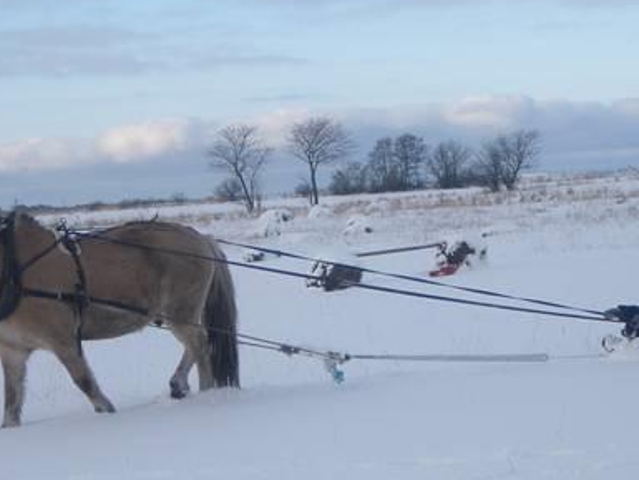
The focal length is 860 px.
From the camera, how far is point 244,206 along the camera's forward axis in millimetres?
70897

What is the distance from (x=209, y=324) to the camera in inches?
314

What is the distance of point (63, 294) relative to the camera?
6947 mm

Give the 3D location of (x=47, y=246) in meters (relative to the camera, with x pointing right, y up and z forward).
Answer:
(-2.18, -0.06, 7.01)

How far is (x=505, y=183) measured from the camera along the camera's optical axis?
3132 inches

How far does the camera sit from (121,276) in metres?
7.40

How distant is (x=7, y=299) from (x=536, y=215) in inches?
1119

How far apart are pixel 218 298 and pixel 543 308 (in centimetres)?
772

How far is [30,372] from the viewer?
36.8ft

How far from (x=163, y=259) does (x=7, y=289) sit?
4.54ft

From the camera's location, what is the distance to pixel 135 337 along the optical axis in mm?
14289

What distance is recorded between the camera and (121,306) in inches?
288

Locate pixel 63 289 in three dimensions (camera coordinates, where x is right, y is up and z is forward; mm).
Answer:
(-2051, -403, 6990)

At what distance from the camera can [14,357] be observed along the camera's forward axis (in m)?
7.05

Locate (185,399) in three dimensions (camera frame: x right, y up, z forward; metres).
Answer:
(-1.16, -1.38, 7.42)

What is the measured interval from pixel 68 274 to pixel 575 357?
4.42m
